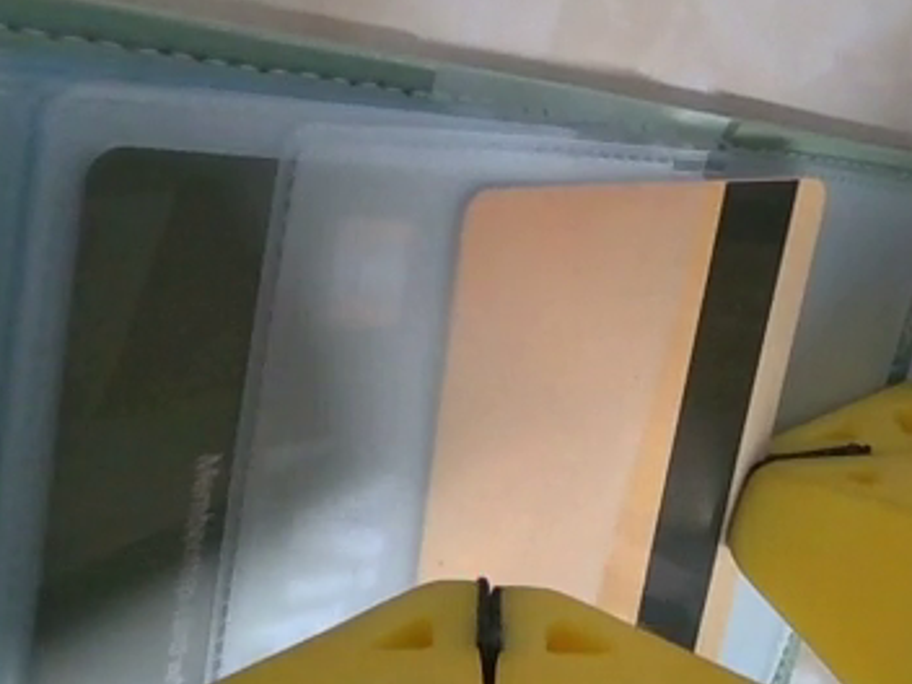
[request] Quick question: if the gripper goes left, does it move toward the tan card seen at (579, 389)? Answer yes or no.
[reply] No.
[request] As seen in the picture, which way should the gripper move horizontally to make room between itself and the dark card seen at (148, 389)?
[reply] Right.
